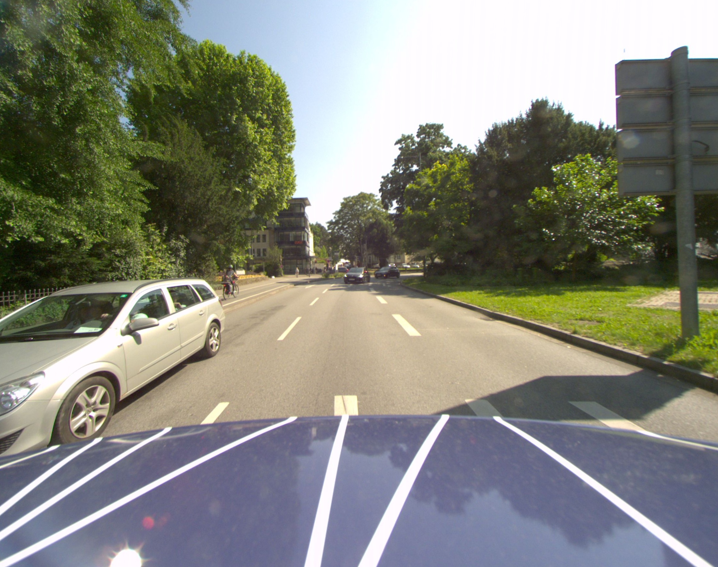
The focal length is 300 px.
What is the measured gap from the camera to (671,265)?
20.0m

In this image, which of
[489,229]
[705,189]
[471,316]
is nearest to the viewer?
[705,189]

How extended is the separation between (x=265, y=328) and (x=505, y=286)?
41.4ft

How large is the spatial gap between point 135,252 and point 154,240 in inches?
43.5

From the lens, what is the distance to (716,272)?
15.6 m

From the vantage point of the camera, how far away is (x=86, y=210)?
27.4 ft

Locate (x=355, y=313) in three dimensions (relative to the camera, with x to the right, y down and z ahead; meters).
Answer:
(-0.14, 1.05, 10.49)

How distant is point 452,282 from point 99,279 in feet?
56.9

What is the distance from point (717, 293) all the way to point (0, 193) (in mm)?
21263

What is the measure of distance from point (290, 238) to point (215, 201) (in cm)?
5701

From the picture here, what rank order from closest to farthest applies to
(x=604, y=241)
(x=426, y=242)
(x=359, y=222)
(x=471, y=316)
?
(x=471, y=316)
(x=604, y=241)
(x=426, y=242)
(x=359, y=222)

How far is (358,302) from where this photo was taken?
45.5 ft

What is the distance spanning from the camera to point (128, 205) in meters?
11.9

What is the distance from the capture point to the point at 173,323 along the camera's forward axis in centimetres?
426

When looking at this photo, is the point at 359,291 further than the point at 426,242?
No

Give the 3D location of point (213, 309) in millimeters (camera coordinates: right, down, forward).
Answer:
(-2809, 489, 5585)

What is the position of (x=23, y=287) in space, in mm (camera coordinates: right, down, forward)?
(-11773, 145, 9821)

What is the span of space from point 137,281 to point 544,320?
15.5 metres

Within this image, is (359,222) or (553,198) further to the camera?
(359,222)

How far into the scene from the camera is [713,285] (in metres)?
13.5

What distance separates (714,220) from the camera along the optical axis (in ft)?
56.4

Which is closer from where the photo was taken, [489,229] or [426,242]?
[489,229]

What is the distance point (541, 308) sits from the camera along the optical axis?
9.23 meters
